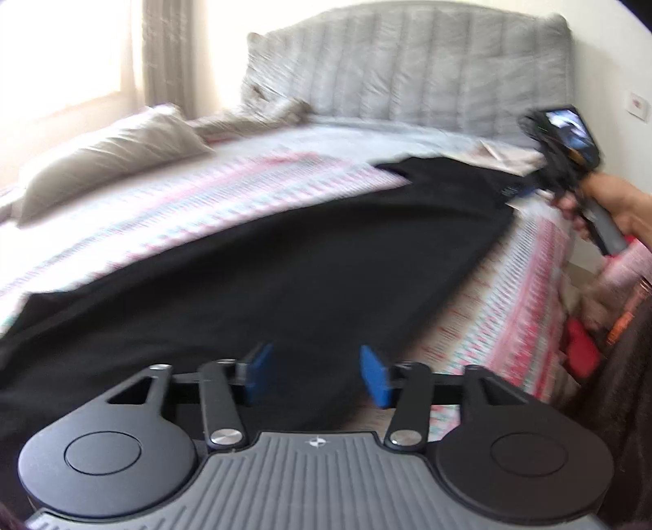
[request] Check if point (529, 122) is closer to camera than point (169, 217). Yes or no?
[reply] Yes
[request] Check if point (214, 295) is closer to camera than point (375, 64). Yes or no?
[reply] Yes
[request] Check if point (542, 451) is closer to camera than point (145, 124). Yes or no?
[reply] Yes
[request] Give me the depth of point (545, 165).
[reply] About 28.0 cm
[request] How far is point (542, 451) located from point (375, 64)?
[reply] About 132.4 cm
